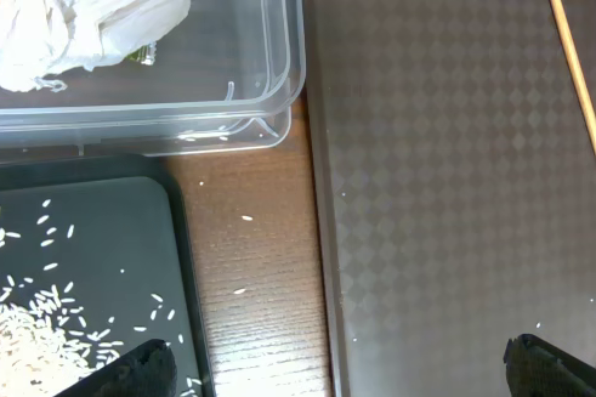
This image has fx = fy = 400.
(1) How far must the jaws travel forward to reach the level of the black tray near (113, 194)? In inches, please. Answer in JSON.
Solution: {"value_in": 5.4}
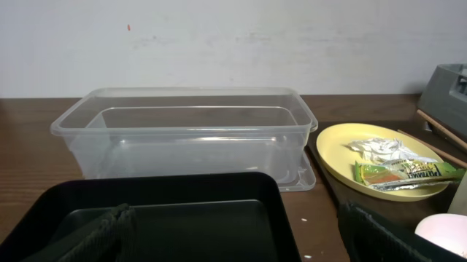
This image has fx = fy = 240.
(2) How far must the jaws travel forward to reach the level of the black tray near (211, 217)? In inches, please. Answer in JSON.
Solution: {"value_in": 5.7}
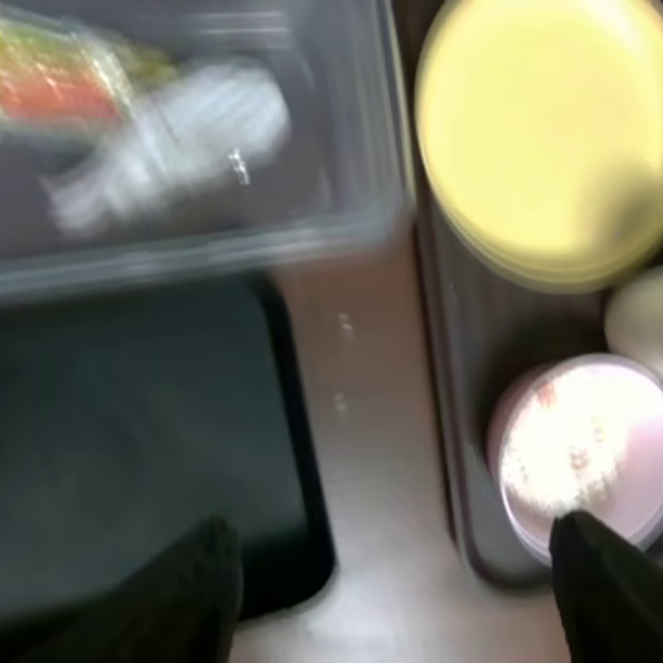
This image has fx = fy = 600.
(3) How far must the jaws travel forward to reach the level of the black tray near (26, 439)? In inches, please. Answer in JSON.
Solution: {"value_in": 7.3}
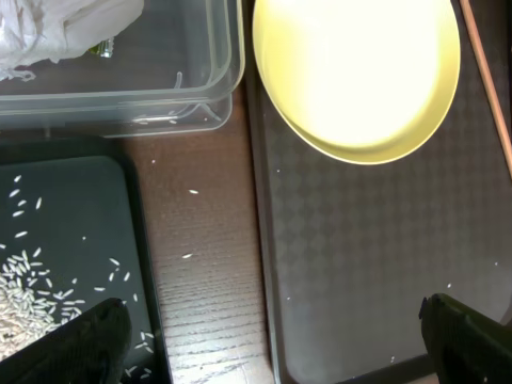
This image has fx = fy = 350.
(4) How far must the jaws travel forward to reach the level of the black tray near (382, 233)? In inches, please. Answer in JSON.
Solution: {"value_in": 7.5}
